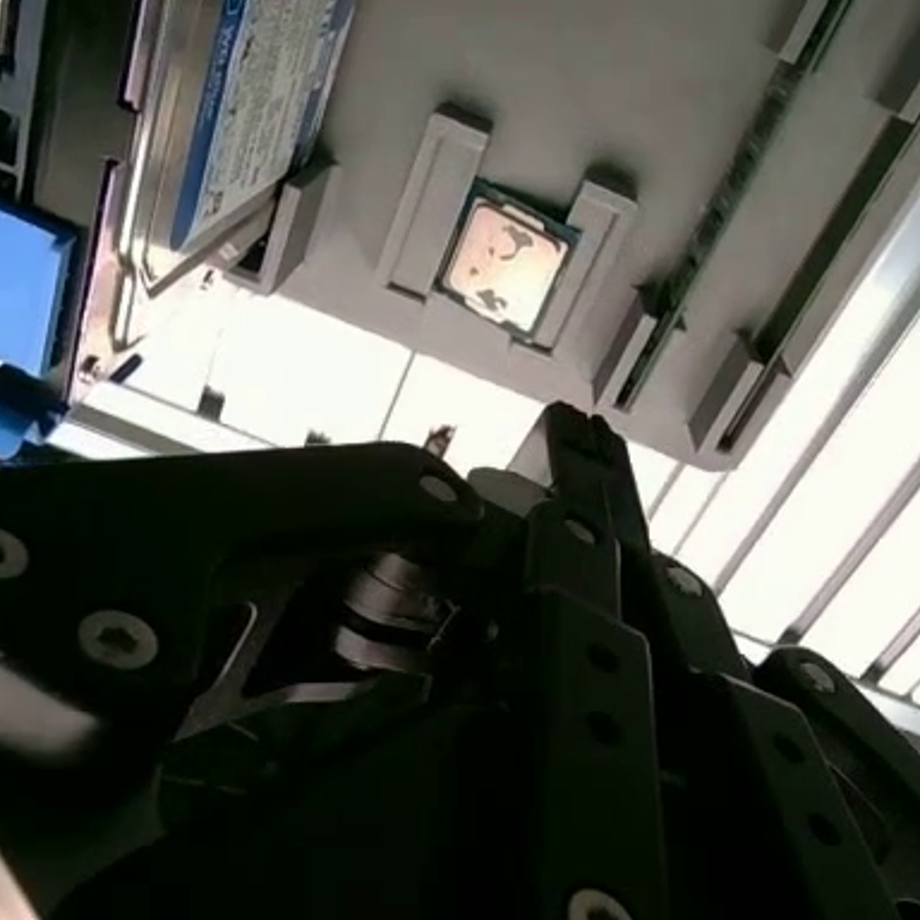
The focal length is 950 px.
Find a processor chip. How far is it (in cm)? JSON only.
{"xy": [509, 252], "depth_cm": 28.9}
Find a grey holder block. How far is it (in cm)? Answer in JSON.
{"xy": [444, 168], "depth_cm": 27.8}
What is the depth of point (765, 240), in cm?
28.8
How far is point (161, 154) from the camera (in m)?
0.16
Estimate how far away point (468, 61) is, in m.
0.27
